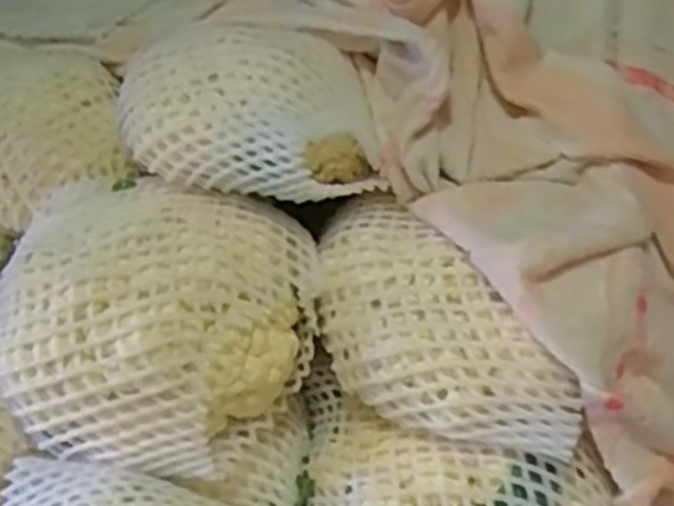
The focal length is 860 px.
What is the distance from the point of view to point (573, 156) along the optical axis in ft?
1.899

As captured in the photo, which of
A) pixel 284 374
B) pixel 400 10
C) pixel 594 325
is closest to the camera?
pixel 594 325

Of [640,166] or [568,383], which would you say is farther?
[640,166]

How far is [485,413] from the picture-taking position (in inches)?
19.35

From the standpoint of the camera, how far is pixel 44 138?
2.075 feet

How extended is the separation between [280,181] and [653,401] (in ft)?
0.841

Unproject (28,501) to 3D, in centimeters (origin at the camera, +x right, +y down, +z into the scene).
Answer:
(-18.3, 14.7, 50.7)

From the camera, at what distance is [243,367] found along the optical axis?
1.697ft

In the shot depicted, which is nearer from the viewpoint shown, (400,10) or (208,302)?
(208,302)

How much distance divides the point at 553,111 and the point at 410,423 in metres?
0.233

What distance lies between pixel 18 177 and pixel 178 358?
220 mm

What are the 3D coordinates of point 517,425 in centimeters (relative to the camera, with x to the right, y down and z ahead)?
(10.2, 9.7, 49.0)

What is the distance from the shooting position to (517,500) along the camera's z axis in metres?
0.492

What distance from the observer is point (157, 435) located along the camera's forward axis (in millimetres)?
505

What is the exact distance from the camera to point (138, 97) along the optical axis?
1.897 feet

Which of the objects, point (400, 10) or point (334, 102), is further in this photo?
point (400, 10)

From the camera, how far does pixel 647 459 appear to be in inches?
20.54

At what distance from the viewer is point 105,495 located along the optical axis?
49.3cm

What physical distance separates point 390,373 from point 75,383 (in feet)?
0.606

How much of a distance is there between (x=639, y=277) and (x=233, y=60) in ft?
0.937

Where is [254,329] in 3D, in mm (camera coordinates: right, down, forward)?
(-50, 47, 525)

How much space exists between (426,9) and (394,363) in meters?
0.254

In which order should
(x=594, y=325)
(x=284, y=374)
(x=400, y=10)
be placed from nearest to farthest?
1. (x=594, y=325)
2. (x=284, y=374)
3. (x=400, y=10)
